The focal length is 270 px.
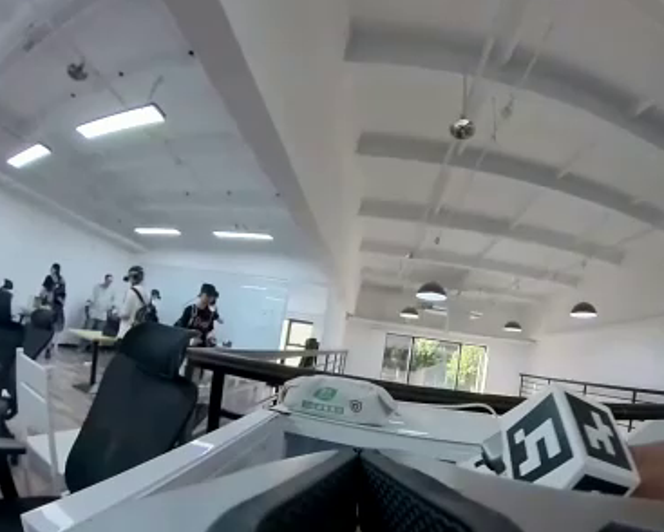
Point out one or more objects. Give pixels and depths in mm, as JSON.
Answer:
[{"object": "wipes", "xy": [335, 395], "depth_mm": 395}, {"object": "microwave", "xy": [315, 438], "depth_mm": 382}]

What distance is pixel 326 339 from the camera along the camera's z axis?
5117mm

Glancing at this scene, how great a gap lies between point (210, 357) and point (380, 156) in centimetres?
312.5

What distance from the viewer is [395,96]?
8.701 ft

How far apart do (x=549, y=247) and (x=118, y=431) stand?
5659 millimetres

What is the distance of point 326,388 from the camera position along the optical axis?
1.324 feet

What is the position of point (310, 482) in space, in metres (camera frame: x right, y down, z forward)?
(-0.008, 0.068, 0.070)

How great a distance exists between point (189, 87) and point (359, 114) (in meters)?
1.926

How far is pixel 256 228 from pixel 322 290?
5.856 feet

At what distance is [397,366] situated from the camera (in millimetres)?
5140

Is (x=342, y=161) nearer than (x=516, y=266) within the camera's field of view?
Yes

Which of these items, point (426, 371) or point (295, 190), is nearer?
point (295, 190)

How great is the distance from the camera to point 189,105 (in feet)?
9.826

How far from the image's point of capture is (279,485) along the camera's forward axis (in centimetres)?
6.7

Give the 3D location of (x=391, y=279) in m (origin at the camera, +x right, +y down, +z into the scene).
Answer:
(1.280, 0.277, 5.787)

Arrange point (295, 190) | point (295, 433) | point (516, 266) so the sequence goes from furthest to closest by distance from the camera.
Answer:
1. point (516, 266)
2. point (295, 190)
3. point (295, 433)

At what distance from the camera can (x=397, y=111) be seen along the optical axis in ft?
9.333

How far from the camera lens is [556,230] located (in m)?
3.923
